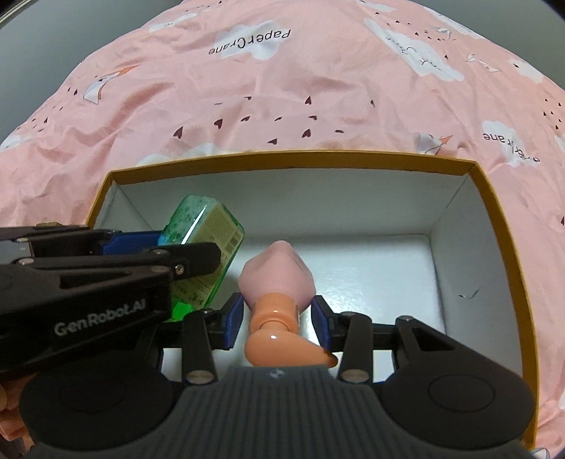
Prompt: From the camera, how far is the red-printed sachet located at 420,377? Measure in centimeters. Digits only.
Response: not in this picture

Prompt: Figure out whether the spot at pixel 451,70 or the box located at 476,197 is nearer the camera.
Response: box located at 476,197

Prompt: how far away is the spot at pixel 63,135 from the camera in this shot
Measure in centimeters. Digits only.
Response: 28.0

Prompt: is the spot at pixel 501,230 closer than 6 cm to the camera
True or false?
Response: false

